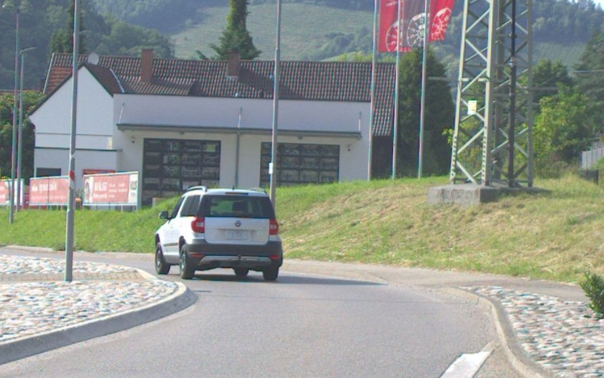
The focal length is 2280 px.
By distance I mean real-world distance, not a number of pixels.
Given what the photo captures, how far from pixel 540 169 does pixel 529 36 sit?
5.65 m

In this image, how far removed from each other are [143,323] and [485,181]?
82.7 feet

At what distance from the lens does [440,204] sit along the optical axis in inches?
2003

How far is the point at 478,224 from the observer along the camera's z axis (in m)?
48.0

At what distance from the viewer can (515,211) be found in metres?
47.8

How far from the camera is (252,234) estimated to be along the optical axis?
40002 mm

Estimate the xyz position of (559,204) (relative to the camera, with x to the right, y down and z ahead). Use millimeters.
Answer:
(5302, 312, 47304)

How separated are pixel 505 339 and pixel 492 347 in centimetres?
105

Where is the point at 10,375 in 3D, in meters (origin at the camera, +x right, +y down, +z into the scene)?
(-2.35, 1.49, 18.32)

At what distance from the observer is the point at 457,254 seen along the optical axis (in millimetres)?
44977

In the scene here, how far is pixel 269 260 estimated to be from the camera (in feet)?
132

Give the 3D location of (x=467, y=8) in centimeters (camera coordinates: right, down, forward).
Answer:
(443, -483, 6182)

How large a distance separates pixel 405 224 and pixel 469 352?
28.6 meters

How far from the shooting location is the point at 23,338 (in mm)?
20845

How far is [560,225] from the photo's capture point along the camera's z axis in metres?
44.3

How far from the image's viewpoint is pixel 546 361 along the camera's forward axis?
1931cm
